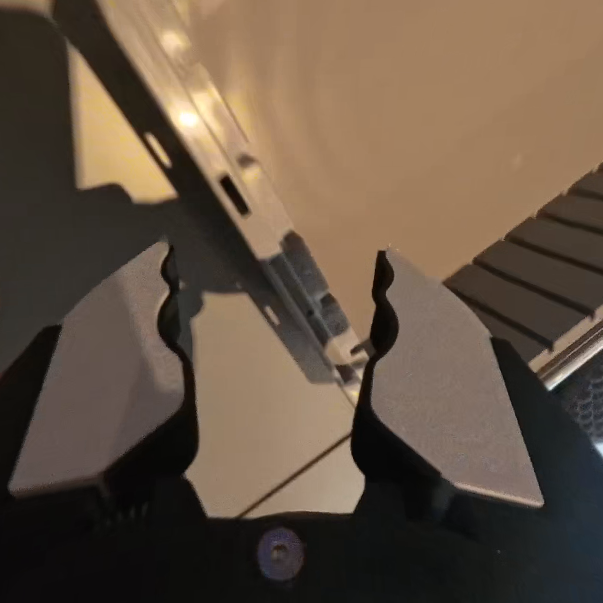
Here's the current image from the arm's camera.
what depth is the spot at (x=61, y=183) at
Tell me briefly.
Relative to the camera, the spot at (x=61, y=183) sits at a depth of 183 mm.

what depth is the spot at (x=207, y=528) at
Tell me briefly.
Relative to the camera, the spot at (x=207, y=528) sits at a depth of 54 mm.

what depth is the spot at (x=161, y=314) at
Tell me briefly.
Relative to the camera, the spot at (x=161, y=314) sits at a depth of 94 mm.

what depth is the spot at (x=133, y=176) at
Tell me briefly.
Relative to the camera, the spot at (x=133, y=176) sits at a depth of 196 mm.

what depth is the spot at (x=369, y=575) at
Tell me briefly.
Relative to the camera, the spot at (x=369, y=575) sits at a depth of 52 mm.

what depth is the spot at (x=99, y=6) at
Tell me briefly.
Relative to the camera, the spot at (x=99, y=6) sits at a depth of 108 mm.

